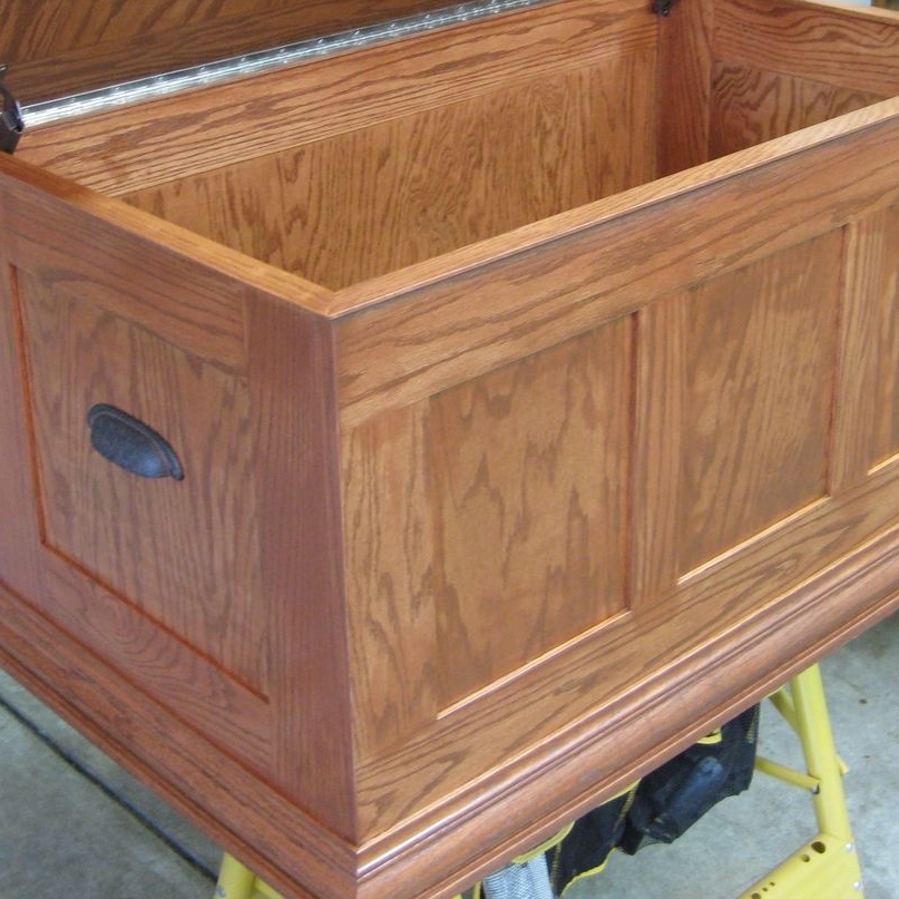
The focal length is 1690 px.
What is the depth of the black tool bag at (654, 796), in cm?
194.1
